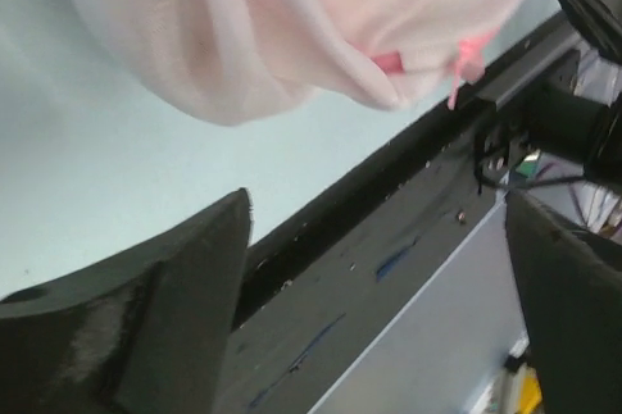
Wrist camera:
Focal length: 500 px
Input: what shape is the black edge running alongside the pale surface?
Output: it's long and straight, like a bar.
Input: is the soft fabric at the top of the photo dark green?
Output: no, the soft fabric at the top is pale pink.
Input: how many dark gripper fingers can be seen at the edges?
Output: two
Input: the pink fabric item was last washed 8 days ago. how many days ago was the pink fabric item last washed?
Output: 8 days ago
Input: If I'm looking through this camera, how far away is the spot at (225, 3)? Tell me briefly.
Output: 11.8 centimetres or so.
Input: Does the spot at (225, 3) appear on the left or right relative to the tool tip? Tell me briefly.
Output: From what I can see, left.
